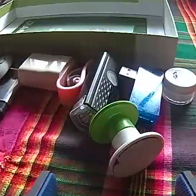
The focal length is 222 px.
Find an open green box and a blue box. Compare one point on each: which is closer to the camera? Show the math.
Open green box: at (72, 42), depth ≈ 19.2 cm
Blue box: at (147, 93), depth ≈ 15.9 cm
Depths: 15.9 < 19.2
Closer: blue box
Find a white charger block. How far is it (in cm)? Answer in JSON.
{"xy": [43, 70], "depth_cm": 17.2}
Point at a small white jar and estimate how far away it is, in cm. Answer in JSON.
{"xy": [180, 85], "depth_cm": 16.0}
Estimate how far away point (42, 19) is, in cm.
30.5
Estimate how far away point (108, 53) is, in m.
0.195
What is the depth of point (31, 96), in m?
0.180
